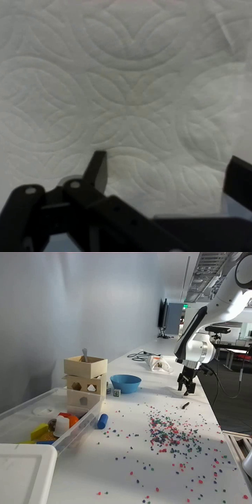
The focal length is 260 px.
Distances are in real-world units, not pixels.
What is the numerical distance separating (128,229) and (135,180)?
8.0cm

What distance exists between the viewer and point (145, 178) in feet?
0.525

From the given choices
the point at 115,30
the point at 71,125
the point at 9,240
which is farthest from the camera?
the point at 71,125

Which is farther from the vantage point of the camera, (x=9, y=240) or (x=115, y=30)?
(x=115, y=30)

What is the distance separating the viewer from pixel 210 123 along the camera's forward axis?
0.471 ft

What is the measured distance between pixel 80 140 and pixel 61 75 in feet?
0.131

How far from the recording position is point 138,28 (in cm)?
12.9

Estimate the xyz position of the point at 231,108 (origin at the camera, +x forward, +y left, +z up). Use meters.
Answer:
(0.141, -0.057, 0.009)

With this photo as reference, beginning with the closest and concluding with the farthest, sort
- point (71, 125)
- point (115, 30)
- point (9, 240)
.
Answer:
point (9, 240)
point (115, 30)
point (71, 125)

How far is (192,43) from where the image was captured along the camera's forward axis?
0.429ft

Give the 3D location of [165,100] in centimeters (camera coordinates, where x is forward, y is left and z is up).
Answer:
(14.1, -2.1, 1.4)

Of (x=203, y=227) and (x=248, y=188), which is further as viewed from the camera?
(x=248, y=188)

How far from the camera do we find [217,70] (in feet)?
0.443

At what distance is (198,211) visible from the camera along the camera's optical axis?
167 mm

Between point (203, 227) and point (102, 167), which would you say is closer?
point (203, 227)

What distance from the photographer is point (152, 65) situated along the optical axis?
0.443ft

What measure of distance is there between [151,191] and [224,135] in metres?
0.056

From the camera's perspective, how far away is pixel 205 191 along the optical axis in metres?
0.161

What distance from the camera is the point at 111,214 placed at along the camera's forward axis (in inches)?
3.47

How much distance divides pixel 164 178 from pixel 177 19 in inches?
3.57

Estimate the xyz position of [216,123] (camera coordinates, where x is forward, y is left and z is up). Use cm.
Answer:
(14.4, -5.0, 0.2)

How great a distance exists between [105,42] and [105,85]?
2.2 cm

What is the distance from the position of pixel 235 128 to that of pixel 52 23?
0.374ft
